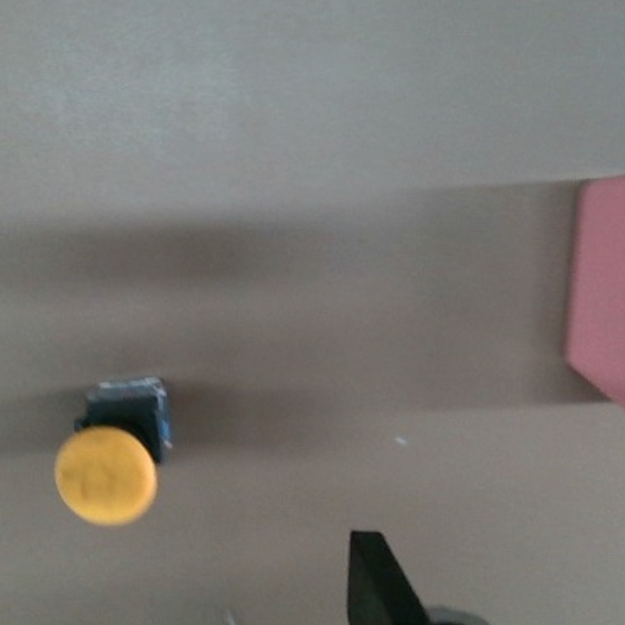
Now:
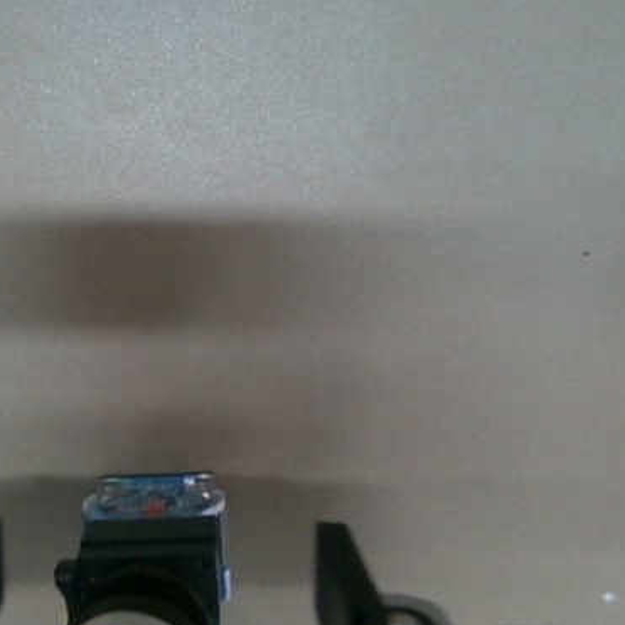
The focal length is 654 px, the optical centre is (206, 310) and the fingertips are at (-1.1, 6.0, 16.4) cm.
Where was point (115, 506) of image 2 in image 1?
[104, 395]
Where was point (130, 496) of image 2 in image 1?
[113, 390]
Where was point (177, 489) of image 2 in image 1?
[139, 386]
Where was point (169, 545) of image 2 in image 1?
[132, 406]
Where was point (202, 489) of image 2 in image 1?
[154, 385]
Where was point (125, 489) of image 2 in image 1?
[110, 387]
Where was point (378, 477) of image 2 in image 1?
[256, 377]
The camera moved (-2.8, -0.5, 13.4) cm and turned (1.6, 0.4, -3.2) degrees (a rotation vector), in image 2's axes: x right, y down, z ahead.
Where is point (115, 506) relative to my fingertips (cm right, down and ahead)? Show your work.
Same point in image 1: (104, 395)
Lens distortion: small
Corrected for the turn = (104, 395) rotated by (-1.6, -0.4, 3.2) degrees = (94, 408)
Shift in y = 408 − 506 = -98 px
Pixels from centre = 408 − 310 = 98 px
Depth = (focal length × move down − pixels from centre × move ahead) / shift = (654 × (-0.5) − 98 × 13.4) / (-98) = (-327 − 1313.2) / (-98) = -1640.2 / (-98) = 16.7 cm
Right of the camera = (x − centre x) × depth / focal length = (115 − 206) × 16.7 / 654 = -2.3 cm
Down from the camera = (y − centre y) × depth / focal length = (506 − 310) × 16.7 / 654 = 5.0 cm
From the fingertips = (right, down, depth) − fingertips = (-2.3, 5.0, 16.7) − (-1.1, 6.0, 16.4) = (-1.2, -1.0, 0.3) cm
If I closed now, would that point be between the fingertips? yes
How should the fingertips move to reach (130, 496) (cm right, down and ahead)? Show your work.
Same point in image 1: (113, 390)
Lens distortion: small
Corrected for the turn = (113, 390) rotated by (-1.6, -0.4, 3.2) degrees = (103, 403)
Shift in y = 403 − 496 = -93 px
Pixels from centre = 403 − 310 = 93 px
Depth = (focal length × move down − pixels from centre × move ahead) / shift = (654 × (-0.5) − 93 × 13.4) / (-93) = (-327 − 1246.2) / (-93) = -1573.2 / (-93) = 16.9 cm
Right of the camera = (x − centre x) × depth / focal length = (130 − 206) × 16.9 / 654 = -2.0 cm
Down from the camera = (y − centre y) × depth / focal length = (496 − 310) × 16.9 / 654 = 4.8 cm
From the fingertips = (right, down, depth) − fingertips = (-2.0, 4.8, 16.9) − (-1.1, 6.0, 16.4) = (-0.9, -1.2, 0.5) cm
If I closed now, would that point be between the fingertips? maybe
